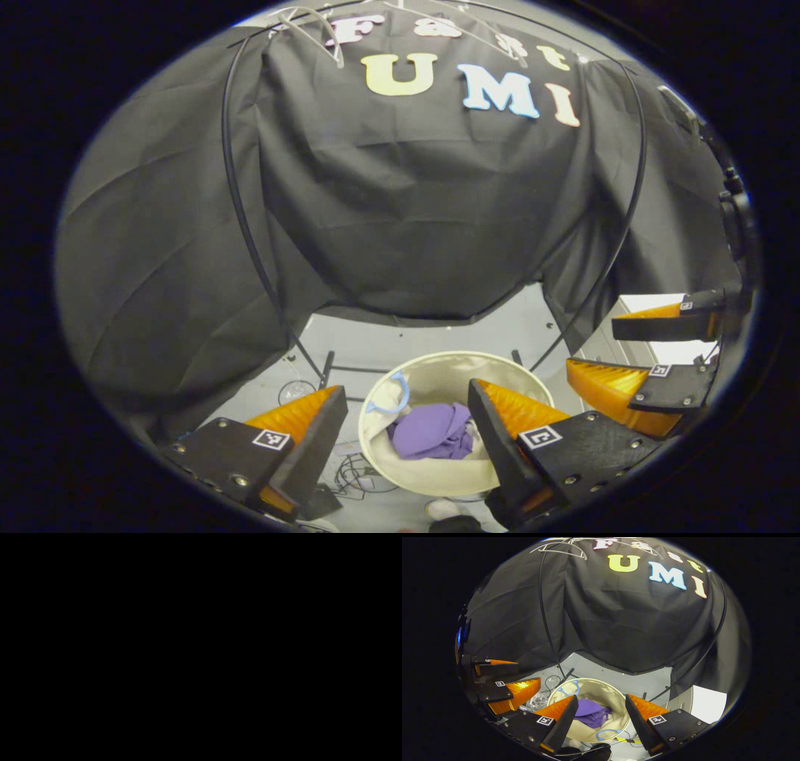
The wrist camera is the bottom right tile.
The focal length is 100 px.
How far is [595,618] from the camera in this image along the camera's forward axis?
0.885 meters

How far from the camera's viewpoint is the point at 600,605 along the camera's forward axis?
803mm

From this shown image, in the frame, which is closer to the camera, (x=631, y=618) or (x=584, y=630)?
(x=631, y=618)

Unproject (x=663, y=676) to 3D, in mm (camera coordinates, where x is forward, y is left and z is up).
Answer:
(1034, -766, -358)

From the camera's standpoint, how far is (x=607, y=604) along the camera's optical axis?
0.782 m

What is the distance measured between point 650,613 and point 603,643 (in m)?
0.553

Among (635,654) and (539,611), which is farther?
(635,654)

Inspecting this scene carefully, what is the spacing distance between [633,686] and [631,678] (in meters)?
0.113

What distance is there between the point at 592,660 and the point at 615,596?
833 mm

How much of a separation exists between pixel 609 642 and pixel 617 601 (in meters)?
0.451

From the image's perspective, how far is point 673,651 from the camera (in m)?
0.860

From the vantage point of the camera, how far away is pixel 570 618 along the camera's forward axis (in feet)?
3.231

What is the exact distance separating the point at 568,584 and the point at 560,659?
97.0cm

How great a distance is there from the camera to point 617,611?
2.557 ft

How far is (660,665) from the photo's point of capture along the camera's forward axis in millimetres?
1053

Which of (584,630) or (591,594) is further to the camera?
(584,630)

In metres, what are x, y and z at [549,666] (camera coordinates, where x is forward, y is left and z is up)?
(1.090, 0.639, -0.210)

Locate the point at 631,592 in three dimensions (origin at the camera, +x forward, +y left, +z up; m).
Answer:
(0.659, -0.245, 0.549)

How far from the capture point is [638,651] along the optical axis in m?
0.958

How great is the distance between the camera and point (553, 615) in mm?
868

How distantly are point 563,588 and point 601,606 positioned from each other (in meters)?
0.496
